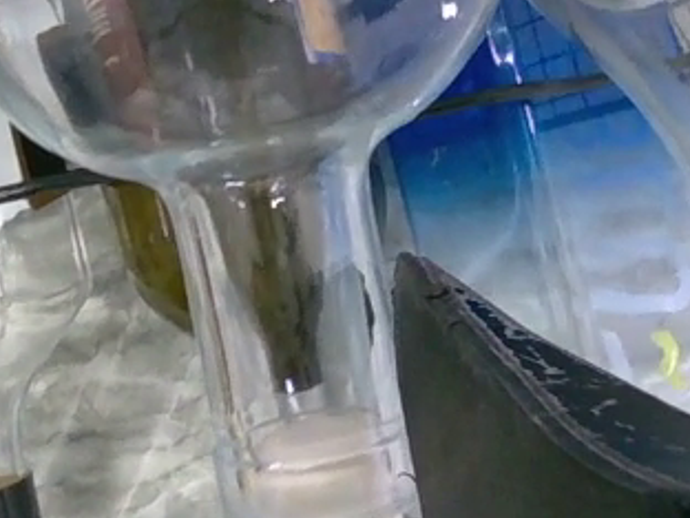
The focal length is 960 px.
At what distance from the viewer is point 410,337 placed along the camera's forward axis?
140mm

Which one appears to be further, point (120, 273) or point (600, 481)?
point (120, 273)

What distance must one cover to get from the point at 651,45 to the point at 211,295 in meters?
0.08

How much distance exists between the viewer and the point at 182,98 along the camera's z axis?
12.8 cm

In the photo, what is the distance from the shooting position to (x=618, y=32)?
160 mm

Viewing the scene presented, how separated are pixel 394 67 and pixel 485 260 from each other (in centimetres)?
17.1

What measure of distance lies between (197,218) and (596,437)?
3.04 inches

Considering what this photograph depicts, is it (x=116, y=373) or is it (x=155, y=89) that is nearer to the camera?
(x=155, y=89)

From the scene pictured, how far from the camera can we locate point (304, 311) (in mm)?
149

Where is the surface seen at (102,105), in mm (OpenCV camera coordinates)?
(-34, -21, 130)

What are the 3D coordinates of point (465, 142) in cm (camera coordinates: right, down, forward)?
(3.5, -3.5, 28.6)

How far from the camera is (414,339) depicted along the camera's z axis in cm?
13.6

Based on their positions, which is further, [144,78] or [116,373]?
[116,373]

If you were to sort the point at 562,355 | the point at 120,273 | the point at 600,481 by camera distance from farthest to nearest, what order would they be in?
the point at 120,273, the point at 562,355, the point at 600,481

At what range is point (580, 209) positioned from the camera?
1.009 ft

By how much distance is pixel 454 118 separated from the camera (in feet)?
0.92

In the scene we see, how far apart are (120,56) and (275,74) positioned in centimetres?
2.1

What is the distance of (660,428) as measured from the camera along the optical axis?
0.09 meters

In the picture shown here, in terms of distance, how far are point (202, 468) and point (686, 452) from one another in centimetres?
24.7

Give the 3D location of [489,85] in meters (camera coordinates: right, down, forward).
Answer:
(0.037, -0.046, 0.256)

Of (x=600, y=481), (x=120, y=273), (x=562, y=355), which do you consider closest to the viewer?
(x=600, y=481)

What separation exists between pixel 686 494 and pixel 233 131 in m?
0.08

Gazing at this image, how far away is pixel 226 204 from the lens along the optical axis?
0.14 metres
